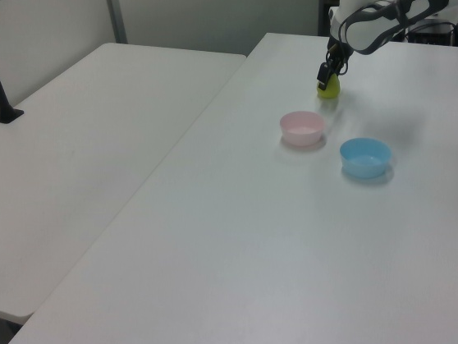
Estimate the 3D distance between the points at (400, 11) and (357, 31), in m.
0.110
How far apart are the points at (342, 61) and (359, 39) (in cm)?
25.8
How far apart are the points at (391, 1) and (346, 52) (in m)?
0.194
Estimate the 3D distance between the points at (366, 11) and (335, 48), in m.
0.192
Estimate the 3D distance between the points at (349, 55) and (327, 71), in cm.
7.2
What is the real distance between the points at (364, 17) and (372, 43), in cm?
6.0
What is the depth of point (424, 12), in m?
1.049
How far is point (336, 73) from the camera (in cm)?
148.1
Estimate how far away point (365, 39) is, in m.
1.150
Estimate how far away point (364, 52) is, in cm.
118.2
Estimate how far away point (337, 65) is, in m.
1.389
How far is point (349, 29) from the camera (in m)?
1.168
